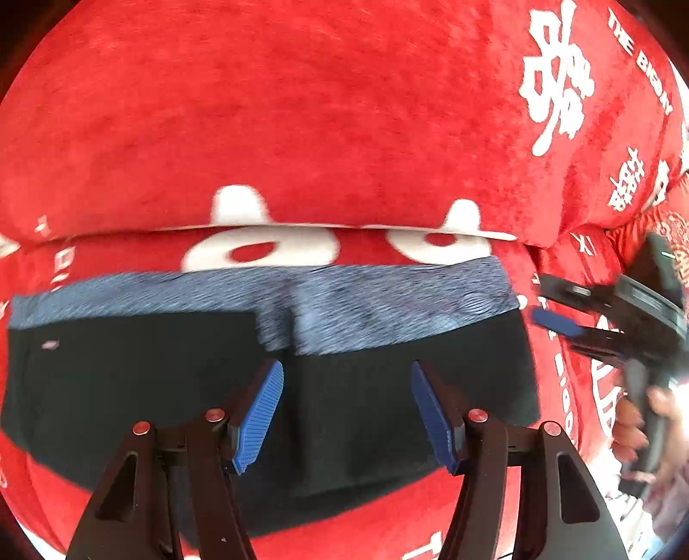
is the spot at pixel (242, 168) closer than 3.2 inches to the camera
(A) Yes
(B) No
B
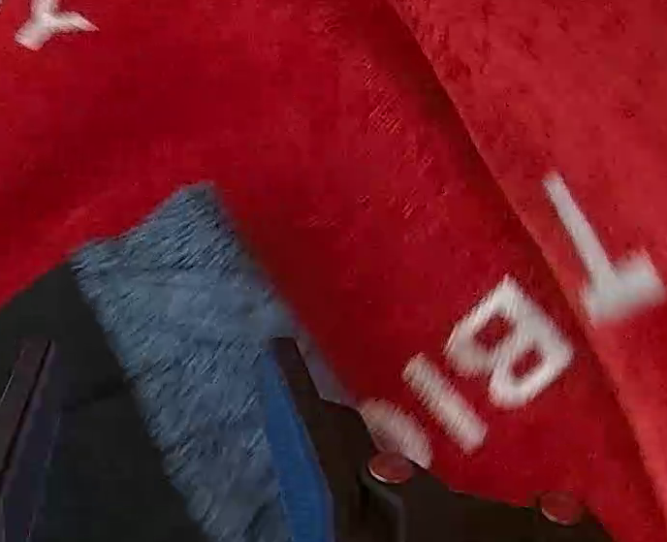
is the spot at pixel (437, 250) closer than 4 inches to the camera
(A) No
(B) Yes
A
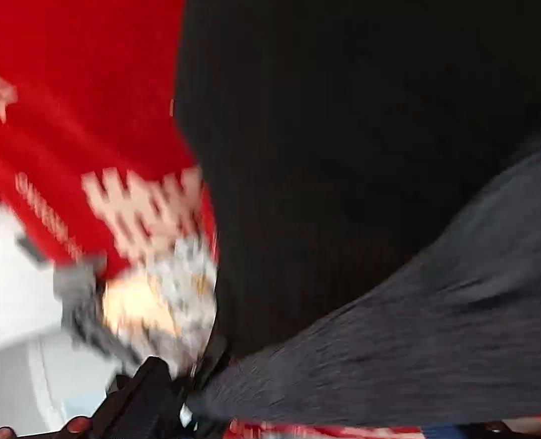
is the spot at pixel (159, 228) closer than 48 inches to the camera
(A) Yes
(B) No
A
